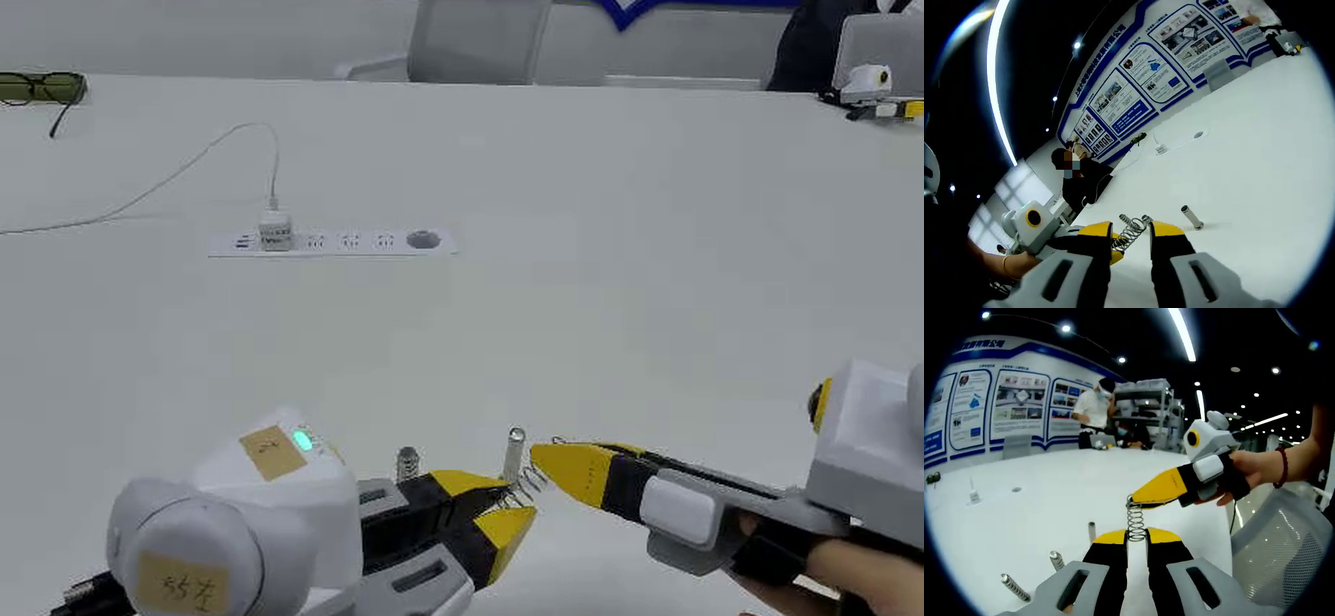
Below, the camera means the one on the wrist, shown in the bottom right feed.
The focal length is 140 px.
The distance between the lens and the spot at pixel (1196, 398) is 169.5 in.
From the camera's viewpoint, the farther of the spot at pixel (1043, 536) and the spot at pixel (1046, 451) is the spot at pixel (1046, 451).
Seen from the camera, of the spot at pixel (1044, 563) and the spot at pixel (1044, 499) the further one is the spot at pixel (1044, 499).
The distance of the spot at pixel (1204, 425) from the spot at pixel (1044, 563) is about 12.9 in.
